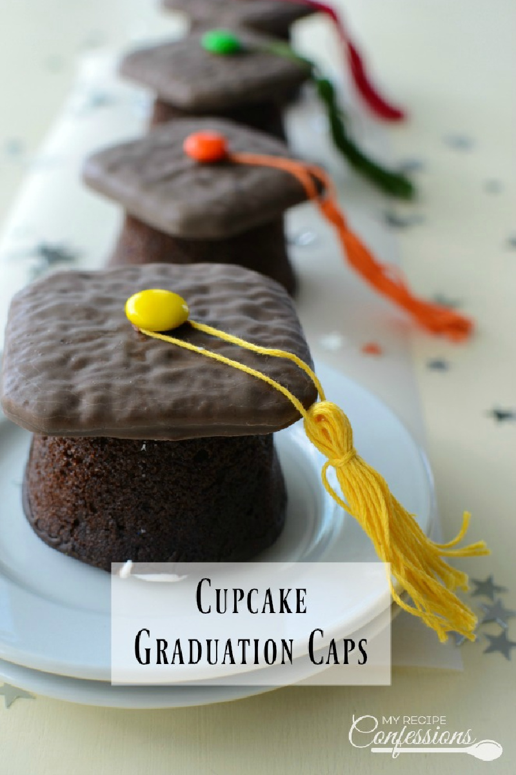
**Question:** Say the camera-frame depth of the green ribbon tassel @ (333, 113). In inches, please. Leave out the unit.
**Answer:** 20.2

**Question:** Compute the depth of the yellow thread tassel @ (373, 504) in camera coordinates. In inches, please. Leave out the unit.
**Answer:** 11.9

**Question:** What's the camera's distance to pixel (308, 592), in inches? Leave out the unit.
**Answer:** 12.0

